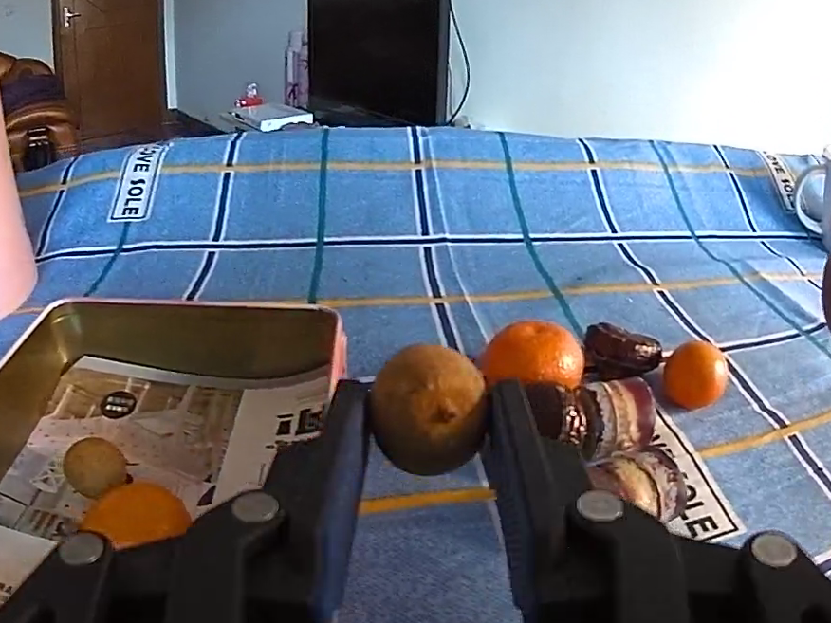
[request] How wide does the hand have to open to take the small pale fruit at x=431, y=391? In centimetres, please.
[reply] 2.2 cm
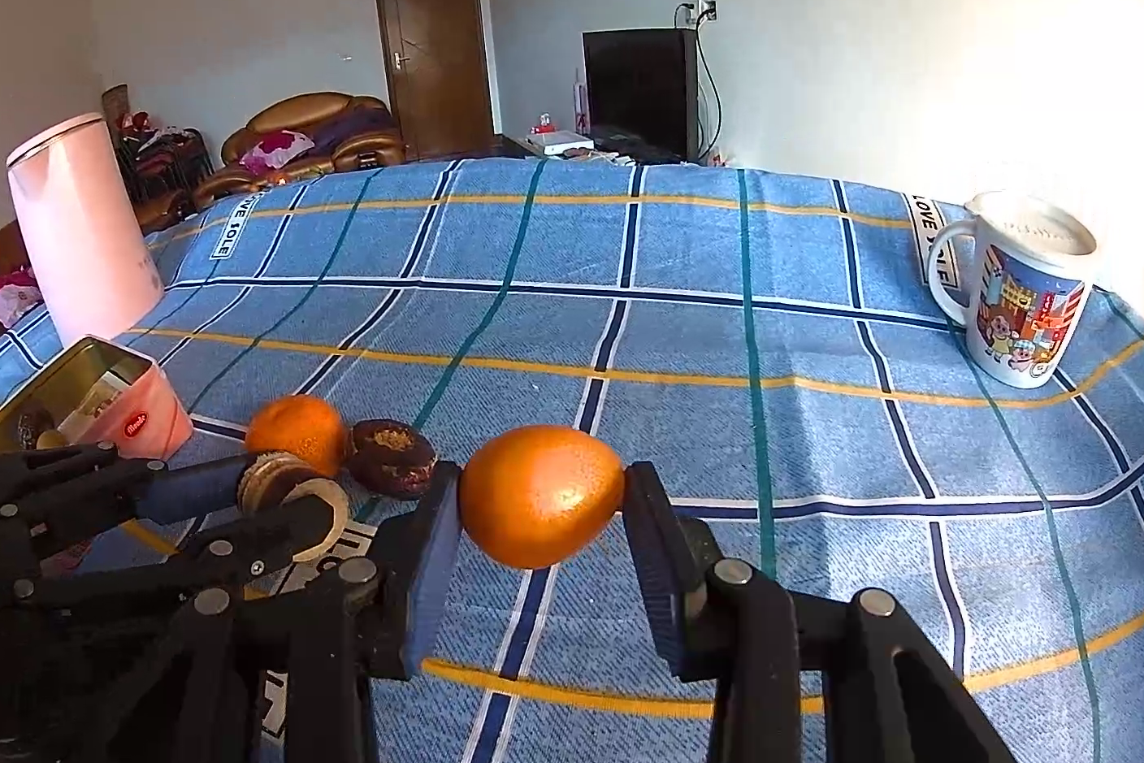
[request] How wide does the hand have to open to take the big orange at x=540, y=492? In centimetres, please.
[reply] 3.6 cm
